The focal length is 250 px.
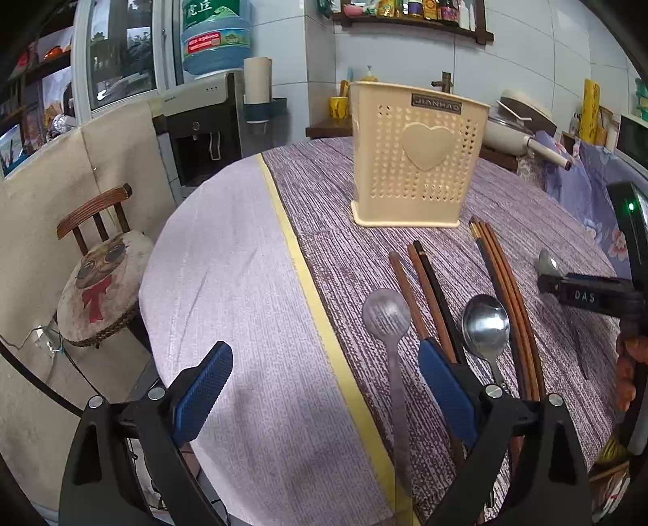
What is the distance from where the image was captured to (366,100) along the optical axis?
176 millimetres

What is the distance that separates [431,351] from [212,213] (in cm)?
31.0

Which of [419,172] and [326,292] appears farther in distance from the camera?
[419,172]

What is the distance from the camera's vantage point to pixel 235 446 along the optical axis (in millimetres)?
110

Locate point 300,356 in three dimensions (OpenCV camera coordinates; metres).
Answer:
(-0.016, 0.056, 0.156)

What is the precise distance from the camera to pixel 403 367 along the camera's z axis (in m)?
0.148

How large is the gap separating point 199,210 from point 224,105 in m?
0.523

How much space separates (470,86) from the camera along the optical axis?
2.605 ft

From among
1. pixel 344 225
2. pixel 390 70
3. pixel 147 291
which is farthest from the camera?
pixel 390 70

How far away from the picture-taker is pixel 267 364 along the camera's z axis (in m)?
0.152

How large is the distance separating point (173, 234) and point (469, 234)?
366 mm

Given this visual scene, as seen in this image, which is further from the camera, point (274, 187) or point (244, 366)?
point (274, 187)

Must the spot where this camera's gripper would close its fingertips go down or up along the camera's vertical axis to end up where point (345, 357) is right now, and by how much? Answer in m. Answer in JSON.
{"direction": "down", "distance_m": 0.021}

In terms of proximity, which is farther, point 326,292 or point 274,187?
point 274,187

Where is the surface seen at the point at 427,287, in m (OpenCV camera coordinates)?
(0.084, 0.013, 0.193)

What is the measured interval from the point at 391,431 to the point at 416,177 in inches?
8.91

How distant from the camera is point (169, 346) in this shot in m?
0.158

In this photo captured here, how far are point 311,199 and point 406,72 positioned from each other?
1100mm

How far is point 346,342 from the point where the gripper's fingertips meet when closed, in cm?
3.9

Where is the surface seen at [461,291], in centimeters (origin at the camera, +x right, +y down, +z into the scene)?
(11.9, 1.8, 19.4)

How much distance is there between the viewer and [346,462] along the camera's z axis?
0.104 m

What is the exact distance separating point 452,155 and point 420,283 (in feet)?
0.448

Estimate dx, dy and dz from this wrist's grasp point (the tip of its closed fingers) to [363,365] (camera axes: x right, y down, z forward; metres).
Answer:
(0.025, 0.025, 0.020)

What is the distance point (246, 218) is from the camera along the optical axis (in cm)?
29.0

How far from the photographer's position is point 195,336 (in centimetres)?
16.6

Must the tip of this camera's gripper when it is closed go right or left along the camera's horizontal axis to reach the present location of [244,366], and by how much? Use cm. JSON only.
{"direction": "left", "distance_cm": 5.3}

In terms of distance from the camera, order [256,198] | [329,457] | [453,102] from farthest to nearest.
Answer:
[256,198] > [453,102] > [329,457]
